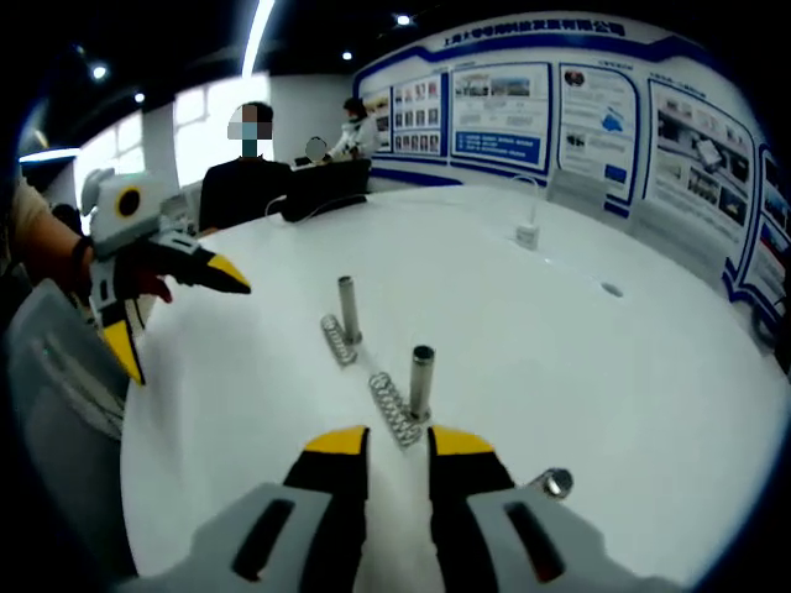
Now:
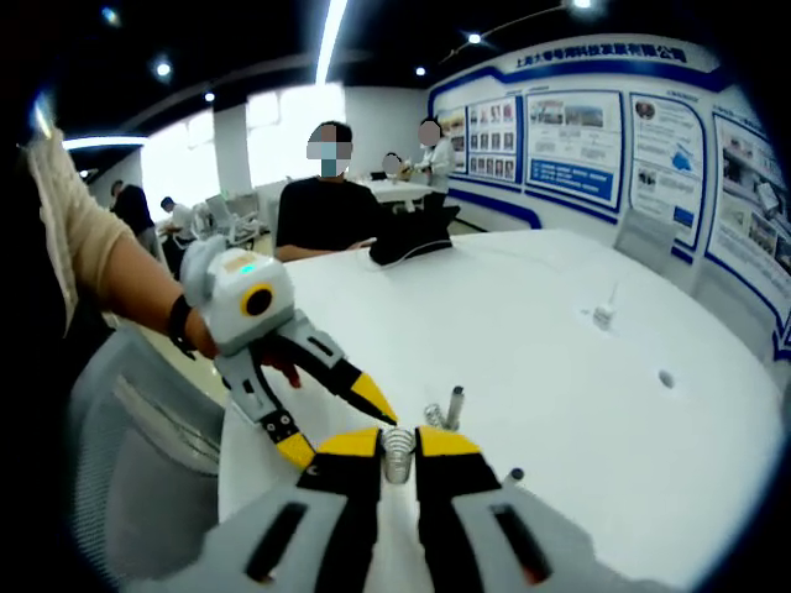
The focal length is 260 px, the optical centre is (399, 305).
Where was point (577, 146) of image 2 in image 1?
[503, 115]
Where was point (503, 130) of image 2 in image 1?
[428, 106]
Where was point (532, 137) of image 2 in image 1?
[456, 111]
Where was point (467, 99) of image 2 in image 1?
[393, 80]
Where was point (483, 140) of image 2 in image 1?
[408, 117]
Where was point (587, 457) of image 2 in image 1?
[535, 361]
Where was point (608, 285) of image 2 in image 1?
[533, 221]
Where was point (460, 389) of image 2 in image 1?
[348, 279]
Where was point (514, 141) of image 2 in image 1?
[439, 116]
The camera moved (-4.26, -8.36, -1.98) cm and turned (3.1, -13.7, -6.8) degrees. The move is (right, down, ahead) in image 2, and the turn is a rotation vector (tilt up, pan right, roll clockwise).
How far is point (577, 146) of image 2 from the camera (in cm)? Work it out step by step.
Same point in image 1: (503, 115)
Lens distortion: too large to triangulate
Estimated depth ≈ 157.2 cm
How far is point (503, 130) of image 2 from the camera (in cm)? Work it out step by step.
Same point in image 1: (428, 106)
Lens distortion: too large to triangulate
Estimated depth ≈ 238.0 cm
